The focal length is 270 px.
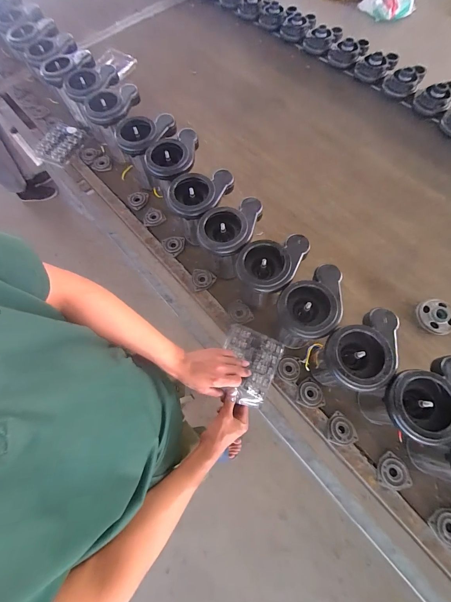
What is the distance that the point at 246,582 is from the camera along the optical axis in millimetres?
1241

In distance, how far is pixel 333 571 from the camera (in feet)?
3.926

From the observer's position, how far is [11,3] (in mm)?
1063

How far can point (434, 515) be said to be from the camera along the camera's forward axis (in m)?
0.561

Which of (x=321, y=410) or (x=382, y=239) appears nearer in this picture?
(x=321, y=410)

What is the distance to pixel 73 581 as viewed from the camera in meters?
0.352

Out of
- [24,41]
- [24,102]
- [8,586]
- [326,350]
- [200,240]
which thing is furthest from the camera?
[24,102]

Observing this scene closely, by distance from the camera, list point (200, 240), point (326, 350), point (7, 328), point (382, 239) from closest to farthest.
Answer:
point (7, 328)
point (326, 350)
point (200, 240)
point (382, 239)

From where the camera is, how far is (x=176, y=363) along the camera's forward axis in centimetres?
54.7

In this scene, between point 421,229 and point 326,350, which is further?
point 421,229

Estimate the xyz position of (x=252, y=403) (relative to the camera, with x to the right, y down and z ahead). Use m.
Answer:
(0.059, 0.225, 0.605)

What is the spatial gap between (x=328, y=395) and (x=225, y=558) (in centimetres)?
118.2

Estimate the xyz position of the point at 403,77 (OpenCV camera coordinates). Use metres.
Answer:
(0.644, -0.809, 0.984)

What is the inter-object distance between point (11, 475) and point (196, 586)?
5.133ft

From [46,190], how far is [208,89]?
5.060 ft

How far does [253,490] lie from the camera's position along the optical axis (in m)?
1.347

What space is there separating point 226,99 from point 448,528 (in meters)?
1.458

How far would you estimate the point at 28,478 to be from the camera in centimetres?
24.6

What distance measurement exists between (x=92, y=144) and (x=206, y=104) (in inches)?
19.20

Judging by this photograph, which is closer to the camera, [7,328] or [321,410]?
[7,328]

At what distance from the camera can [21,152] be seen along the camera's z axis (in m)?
1.785

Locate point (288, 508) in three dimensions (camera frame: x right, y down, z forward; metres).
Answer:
(0.297, 0.972, 1.298)

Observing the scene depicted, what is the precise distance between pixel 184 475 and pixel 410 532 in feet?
1.557
